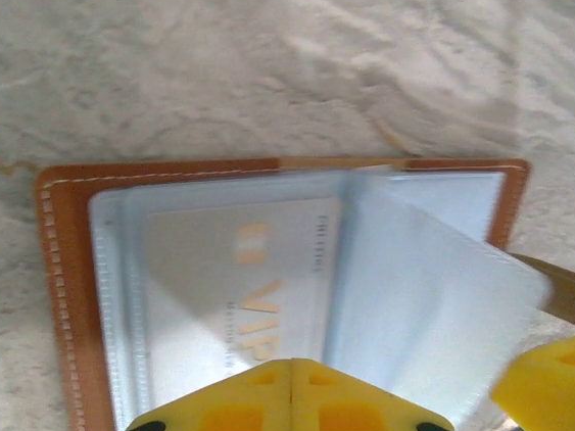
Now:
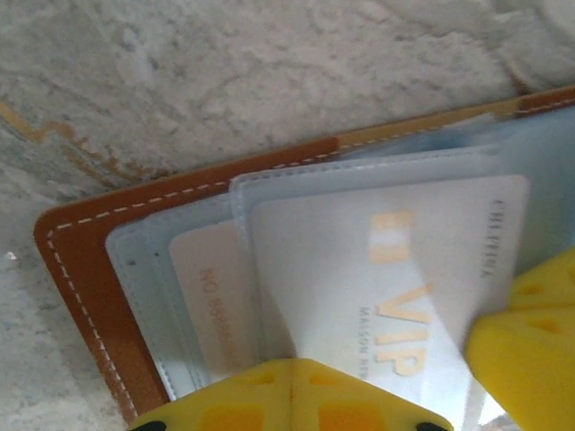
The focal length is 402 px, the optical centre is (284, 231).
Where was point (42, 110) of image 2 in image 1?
[14, 152]
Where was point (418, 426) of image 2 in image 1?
on the gripper
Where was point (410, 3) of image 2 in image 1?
[298, 78]
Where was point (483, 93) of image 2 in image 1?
[360, 142]
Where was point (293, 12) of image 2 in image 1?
[211, 84]
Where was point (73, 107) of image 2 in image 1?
[38, 150]
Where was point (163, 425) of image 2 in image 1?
on the gripper
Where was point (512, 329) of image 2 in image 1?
moved
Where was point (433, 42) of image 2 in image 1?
[318, 105]
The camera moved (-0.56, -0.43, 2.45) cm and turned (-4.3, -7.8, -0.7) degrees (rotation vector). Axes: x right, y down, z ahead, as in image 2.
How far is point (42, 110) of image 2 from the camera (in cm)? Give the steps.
In image 1: (14, 152)
Lens distortion: small
Without the rotation = (14, 152) rotated by (4.3, 7.8, 0.7) degrees = (85, 125)
Parallax in x = 85 - 42 = 43 px
Pixels from centre = 85 - 284 = -199 px
Depth = (focal length · move right - pixels from centre · move ahead) / parallax = (402 · (-0.56) - (-199) · 2.45) / 43 = (-225.12 - (-487.55)) / 43 = 262.43 / 43 = 6.1 cm
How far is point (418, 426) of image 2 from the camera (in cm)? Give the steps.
In image 1: it moves with the camera, so can't triangulate
Depth by eye ≈ 6.1 cm
